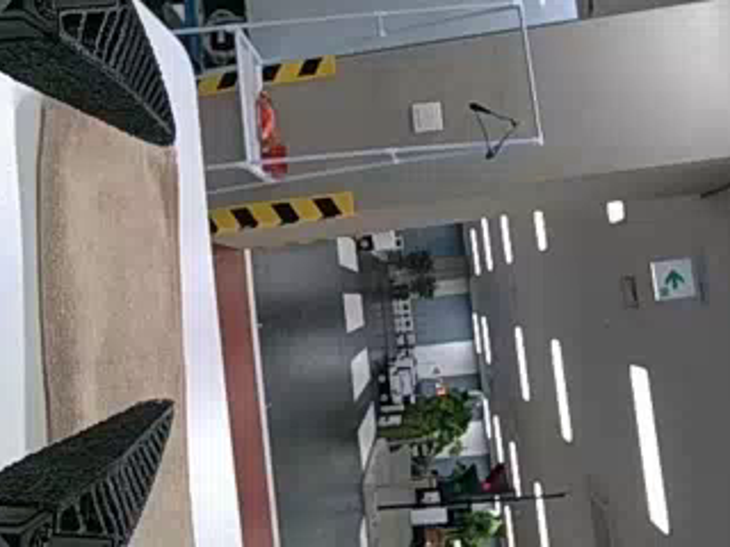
> Need to know the nearer one: pixel x=649, y=338 or the spot at x=110, y=274.
the spot at x=110, y=274
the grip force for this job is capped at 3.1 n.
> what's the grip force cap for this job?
3.1 n
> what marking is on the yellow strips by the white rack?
black diagonal stripes
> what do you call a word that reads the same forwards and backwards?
it's called a palindrome.
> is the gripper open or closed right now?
the gripper is open.
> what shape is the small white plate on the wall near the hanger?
square
> distance camera pixel x=439, y=270
9.08 m
